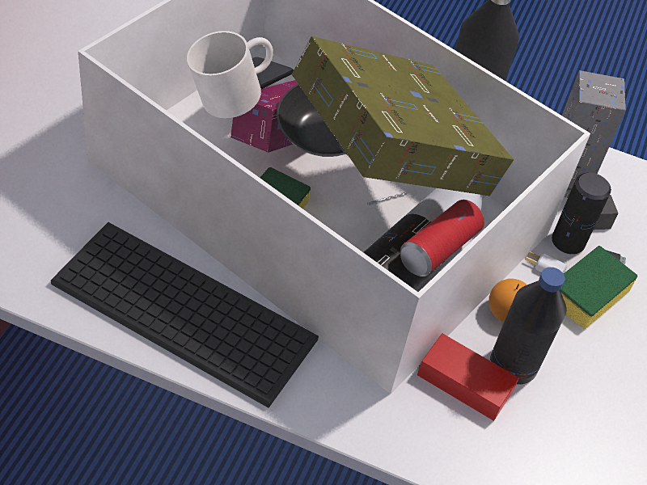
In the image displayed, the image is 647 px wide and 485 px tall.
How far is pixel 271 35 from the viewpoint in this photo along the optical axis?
6.018 ft

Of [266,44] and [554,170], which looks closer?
[554,170]

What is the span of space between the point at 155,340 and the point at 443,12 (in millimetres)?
2244

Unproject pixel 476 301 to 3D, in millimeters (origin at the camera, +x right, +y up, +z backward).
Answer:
(220, -85, -1543)

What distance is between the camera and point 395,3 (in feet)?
11.264

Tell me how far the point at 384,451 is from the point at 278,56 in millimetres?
764

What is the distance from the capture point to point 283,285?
1478mm

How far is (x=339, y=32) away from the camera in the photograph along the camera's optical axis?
1715 millimetres

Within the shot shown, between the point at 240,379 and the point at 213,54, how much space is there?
48.5 centimetres

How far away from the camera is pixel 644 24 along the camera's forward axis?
3.504 m

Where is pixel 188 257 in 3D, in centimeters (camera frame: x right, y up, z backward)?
(-19.7, -2.2, -156.1)

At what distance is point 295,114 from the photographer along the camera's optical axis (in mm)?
1593

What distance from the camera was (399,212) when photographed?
1.656m

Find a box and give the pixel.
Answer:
(467, 377)

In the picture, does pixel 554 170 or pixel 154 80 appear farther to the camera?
pixel 154 80

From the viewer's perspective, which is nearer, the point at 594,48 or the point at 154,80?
the point at 154,80

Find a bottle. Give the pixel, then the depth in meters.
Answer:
[530, 326], 1.380 meters

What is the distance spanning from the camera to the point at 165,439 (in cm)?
237.2

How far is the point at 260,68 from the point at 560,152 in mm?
453
